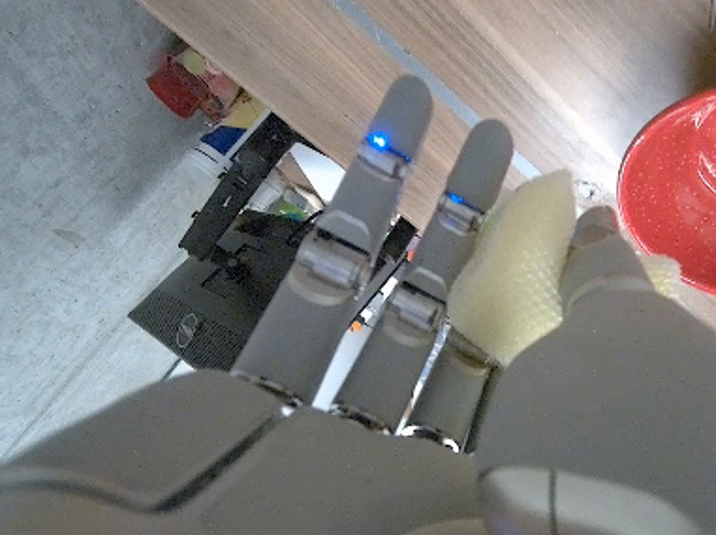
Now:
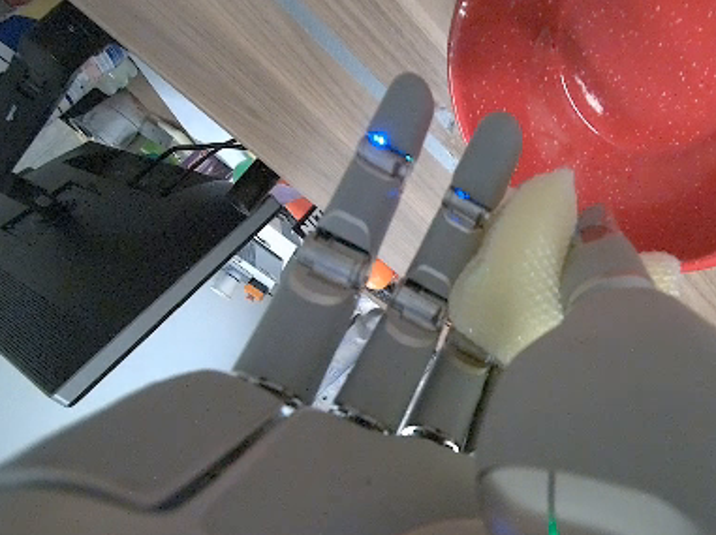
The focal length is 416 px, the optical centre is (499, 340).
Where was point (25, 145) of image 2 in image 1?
[228, 223]
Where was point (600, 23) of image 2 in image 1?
out of view
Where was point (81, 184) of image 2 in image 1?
[254, 247]
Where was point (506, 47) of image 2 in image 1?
[659, 151]
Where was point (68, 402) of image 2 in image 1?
hidden
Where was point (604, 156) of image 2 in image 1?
out of view
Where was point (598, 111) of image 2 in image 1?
out of view
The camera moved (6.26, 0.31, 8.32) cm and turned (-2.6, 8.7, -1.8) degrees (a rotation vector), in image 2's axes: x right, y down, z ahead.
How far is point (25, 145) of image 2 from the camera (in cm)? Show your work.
Match in image 1: (228, 223)
Lens distortion: small, but non-square pixels can throw off triangulation
Depth ~ 54.8 cm
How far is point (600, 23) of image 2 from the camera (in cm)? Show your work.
Match in image 1: out of view, so can't triangulate
Depth ~ 19.2 cm
